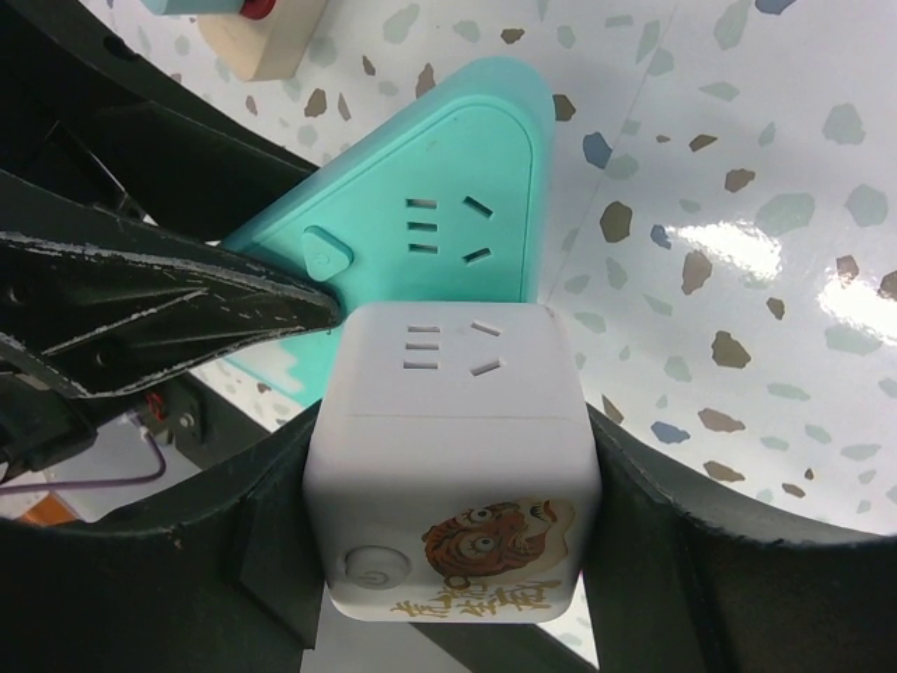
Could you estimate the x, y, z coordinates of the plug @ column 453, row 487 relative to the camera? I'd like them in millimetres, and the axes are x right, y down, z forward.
(-1, 25, 98)

